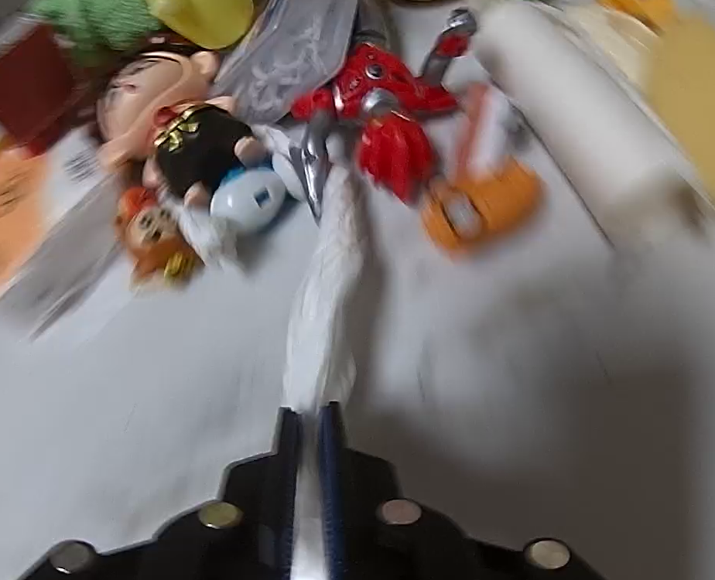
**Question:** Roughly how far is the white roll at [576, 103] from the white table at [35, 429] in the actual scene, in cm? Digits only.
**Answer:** 28.1

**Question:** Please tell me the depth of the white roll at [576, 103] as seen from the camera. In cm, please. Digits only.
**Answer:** 15.6

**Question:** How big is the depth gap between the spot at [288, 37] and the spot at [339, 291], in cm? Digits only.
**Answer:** 2.7

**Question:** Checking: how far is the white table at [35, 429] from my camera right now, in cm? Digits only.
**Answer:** 18.9

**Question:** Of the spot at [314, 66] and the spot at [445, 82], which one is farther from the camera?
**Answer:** spot at [445, 82]

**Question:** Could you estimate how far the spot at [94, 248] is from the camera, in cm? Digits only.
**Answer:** 19.4

